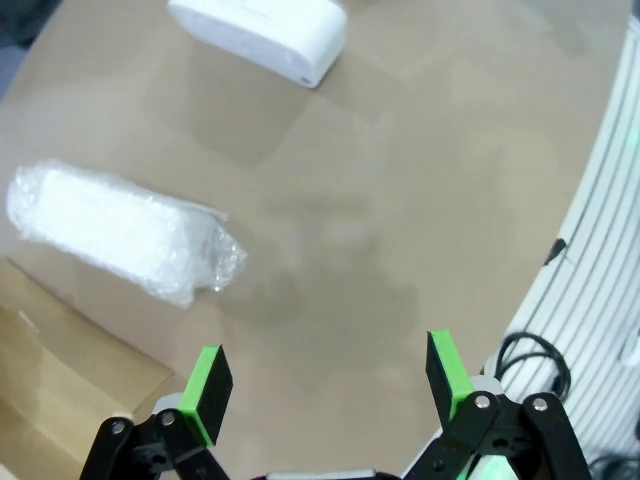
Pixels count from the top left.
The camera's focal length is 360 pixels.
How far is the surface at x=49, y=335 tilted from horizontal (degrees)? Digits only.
87
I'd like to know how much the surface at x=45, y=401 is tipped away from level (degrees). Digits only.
0
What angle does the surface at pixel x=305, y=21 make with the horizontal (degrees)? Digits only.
2
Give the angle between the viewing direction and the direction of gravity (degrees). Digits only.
1
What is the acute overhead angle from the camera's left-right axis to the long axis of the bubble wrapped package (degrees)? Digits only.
20
